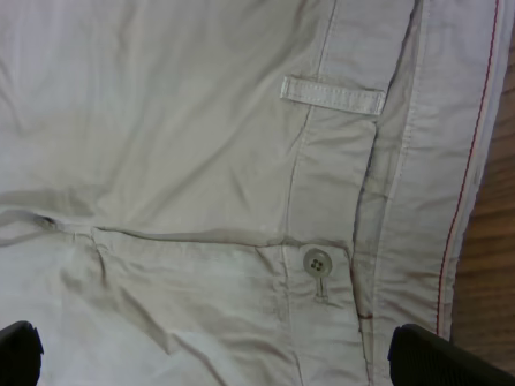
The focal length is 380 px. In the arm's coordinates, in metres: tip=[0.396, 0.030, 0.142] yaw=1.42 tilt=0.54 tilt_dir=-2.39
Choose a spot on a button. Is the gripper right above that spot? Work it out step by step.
Button: pixel (317, 264)
Going straight down, the gripper lands at: (320, 240)
Error right in the image ~ -0.002 m
Error up in the image ~ -0.015 m
Image right, in the arm's axes = (cos(yaw), sin(yaw)) = (cos(1.42), sin(1.42)) = (0.150, 0.989)
Image up, in the arm's axes = (-sin(yaw), cos(yaw)) = (-0.989, 0.150)
Move = error right * image right + error up * image up = -0.002 * (0.150, 0.989) + (-0.015) * (-0.989, 0.150) = (0.015, -0.004) m
New position = tip + move = (0.396, 0.030) + (0.015, -0.004) = (0.411, 0.026) m
Length of the move = sqrt(0.015**2 + (-0.004)**2) = 0.016 m
Lined up (within 0.02 m)? 0.016 < 0.02, so yes
